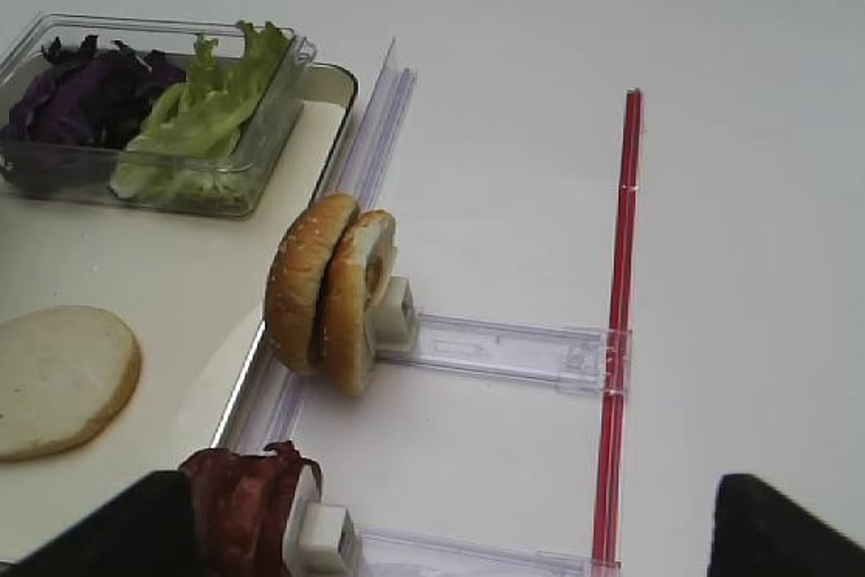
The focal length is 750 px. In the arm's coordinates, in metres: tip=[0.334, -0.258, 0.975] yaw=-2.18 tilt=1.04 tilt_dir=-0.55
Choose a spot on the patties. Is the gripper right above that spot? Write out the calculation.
Patties: pixel (250, 520)
Going straight down, the gripper lands: below the picture
Gap right in the picture ≈ -0.093 m
Gap up in the picture ≈ 0.070 m
Picture right, in the arm's axes = (cos(yaw), sin(yaw)) = (cos(-2.18), sin(-2.18)) = (-0.572, -0.820)
Picture up, in the arm's axes = (-sin(yaw), cos(yaw)) = (0.820, -0.572)
Move = gap right · picture right + gap up · picture up = -0.093 · (-0.572, -0.820) + 0.070 · (0.820, -0.572) = (0.111, 0.036) m
Goal = tip + move = (0.334, -0.258) + (0.111, 0.036) = (0.445, -0.222) m
Distance to move = √(0.111² + 0.036²) = 0.117 m
Lined up (within 0.02 m)? 0.117 ≥ 0.02, so no
